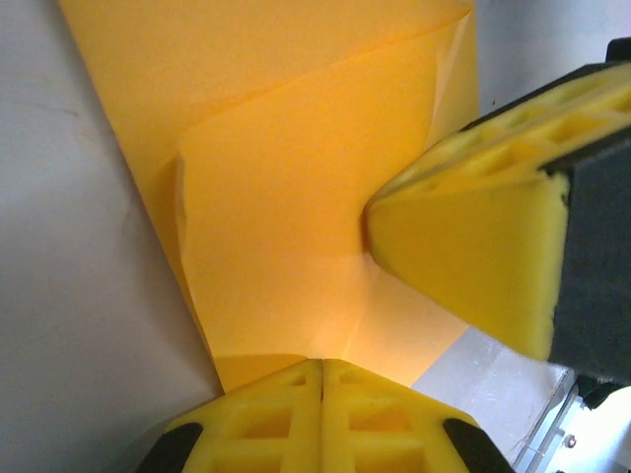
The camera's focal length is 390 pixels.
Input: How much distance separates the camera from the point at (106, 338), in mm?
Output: Roughly 62 mm from the viewpoint.
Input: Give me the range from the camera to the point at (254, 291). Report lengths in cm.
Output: Looks like 7.8 cm.
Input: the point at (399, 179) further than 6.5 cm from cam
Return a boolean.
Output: True
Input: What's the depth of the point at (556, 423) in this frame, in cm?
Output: 26.1 cm or so.
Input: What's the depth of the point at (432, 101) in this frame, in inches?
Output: About 4.0 in.
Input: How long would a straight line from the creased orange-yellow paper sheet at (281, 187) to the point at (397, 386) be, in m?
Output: Looks like 0.045 m.
